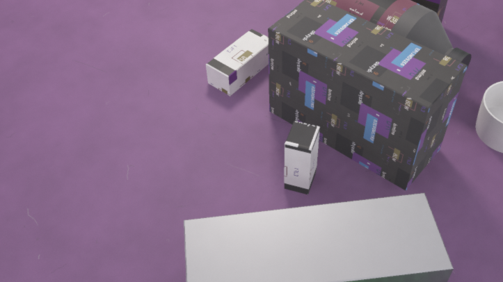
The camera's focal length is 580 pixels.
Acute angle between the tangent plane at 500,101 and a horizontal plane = 86 deg
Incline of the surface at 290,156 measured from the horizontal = 90 deg
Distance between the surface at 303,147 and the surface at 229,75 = 13.5 centimetres
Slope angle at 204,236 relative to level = 0 deg
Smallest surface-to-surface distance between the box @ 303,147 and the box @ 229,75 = 10.3 centimetres
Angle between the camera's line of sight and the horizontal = 49 deg
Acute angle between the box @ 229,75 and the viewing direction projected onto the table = 43 deg
